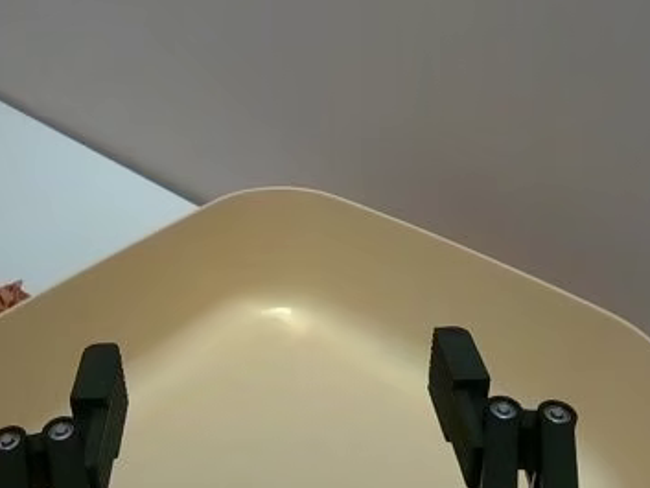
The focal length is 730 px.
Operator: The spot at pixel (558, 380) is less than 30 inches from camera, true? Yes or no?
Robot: Yes
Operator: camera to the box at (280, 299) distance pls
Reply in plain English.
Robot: The box at (280, 299) sits about 17.0 inches away.
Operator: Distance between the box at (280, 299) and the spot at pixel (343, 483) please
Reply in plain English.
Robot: Close to 4.8 inches.
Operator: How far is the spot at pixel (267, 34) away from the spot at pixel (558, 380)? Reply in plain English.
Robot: Estimated: 9.7 inches.
